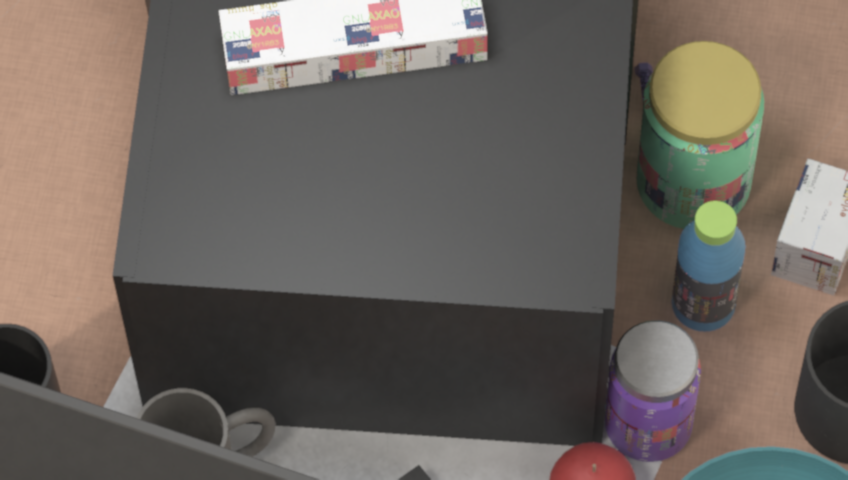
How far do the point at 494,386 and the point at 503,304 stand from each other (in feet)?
0.440

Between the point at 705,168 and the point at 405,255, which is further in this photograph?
the point at 705,168

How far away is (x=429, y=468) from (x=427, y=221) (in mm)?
249

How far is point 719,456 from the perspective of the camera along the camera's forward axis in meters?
2.302

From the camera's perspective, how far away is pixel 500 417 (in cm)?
233.3

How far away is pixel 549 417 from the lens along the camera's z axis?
232.6 cm

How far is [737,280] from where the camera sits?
235.7 cm

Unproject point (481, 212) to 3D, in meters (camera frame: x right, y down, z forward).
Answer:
(0.040, -0.019, 2.198)

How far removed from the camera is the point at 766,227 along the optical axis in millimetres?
2451

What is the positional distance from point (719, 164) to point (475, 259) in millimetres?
261

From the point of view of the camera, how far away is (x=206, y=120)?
2.235m

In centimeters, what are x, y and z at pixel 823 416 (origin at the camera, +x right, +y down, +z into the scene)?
(29.3, 12.9, 231.1)

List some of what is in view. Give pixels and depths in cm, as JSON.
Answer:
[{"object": "jar", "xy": [652, 391], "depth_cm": 225.6}]

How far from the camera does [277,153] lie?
222.2cm

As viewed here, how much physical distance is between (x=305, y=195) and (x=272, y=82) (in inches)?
3.51

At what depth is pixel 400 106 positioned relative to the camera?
2238 mm

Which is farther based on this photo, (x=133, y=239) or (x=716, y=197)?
(x=716, y=197)
